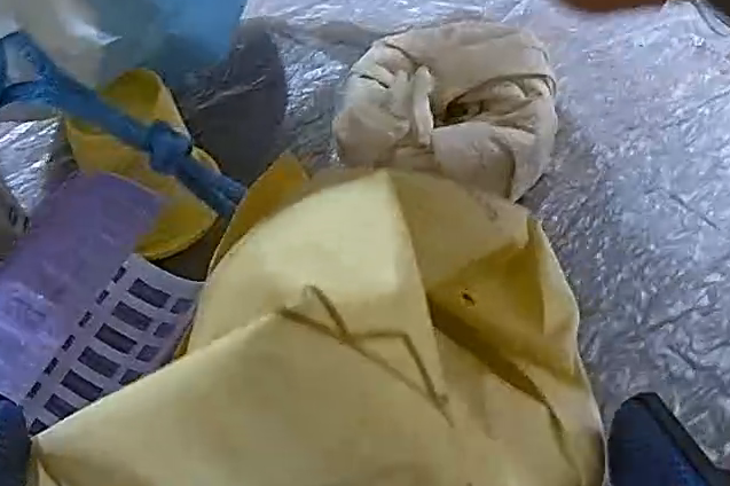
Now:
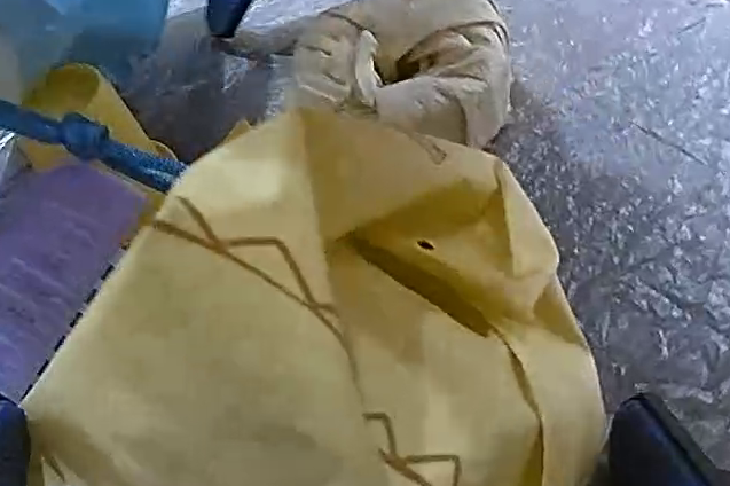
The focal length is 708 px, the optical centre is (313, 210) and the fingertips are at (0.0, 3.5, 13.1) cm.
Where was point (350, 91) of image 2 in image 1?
[408, 129]
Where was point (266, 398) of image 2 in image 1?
[383, 469]
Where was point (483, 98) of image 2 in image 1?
[532, 150]
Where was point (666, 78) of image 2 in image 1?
[694, 146]
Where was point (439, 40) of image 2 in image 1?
[494, 87]
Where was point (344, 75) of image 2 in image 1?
[401, 111]
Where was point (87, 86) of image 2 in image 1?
[151, 88]
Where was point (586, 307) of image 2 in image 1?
[609, 361]
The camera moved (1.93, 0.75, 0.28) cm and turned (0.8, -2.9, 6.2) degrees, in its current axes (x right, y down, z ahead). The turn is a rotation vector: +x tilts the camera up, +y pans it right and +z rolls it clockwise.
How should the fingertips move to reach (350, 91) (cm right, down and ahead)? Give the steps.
Same point in image 1: (408, 129)
Lens distortion: small
Without the rotation = (408, 129) rotated by (-0.8, 2.9, -6.2) degrees = (436, 127)
Parallax in x = 436 - 350 = 86 px
Pixels from centre = 436 - 313 = 123 px
Depth = (focal length * move right - pixels from centre * move ahead) / parallax = (708 * 1.93 - 123 * 0.28) / 86 = (1366.44 - 34.44) / 86 = 1332 / 86 = 15.5 cm
Right of the camera = (x - centre x) * depth / focal length = (350 - 313) * 15.5 / 708 = 0.8 cm
Down from the camera = (y - centre y) * depth / focal length = (91 - 210) * 15.5 / 708 = -2.6 cm
Offset = (right, down, depth) - fingertips = (0.8, -2.6, 15.5) - (0.0, 3.5, 13.1) = (0.8, -6.1, 2.4) cm
Between the fingers? no
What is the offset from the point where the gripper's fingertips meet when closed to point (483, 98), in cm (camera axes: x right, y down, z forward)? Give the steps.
Same point in image 1: (532, 150)
Lens distortion: small
Without the rotation = (532, 150) rotated by (-0.8, 2.9, -6.2) degrees = (564, 133)
Parallax in x = 564 - 483 = 81 px
Pixels from centre = 564 - 313 = 251 px
Depth = (focal length * move right - pixels from centre * move ahead) / parallax = (708 * 1.93 - 251 * 0.28) / 81 = (1366.44 - 70.28) / 81 = 1296.16 / 81 = 16.0 cm
Right of the camera = (x - centre x) * depth / focal length = (483 - 313) * 16.0 / 708 = 3.8 cm
Down from the camera = (y - centre y) * depth / focal length = (98 - 210) * 16.0 / 708 = -2.5 cm
Offset = (right, down, depth) - fingertips = (3.8, -2.5, 16.0) - (0.0, 3.5, 13.1) = (3.8, -6.0, 2.9) cm
Between the fingers? no
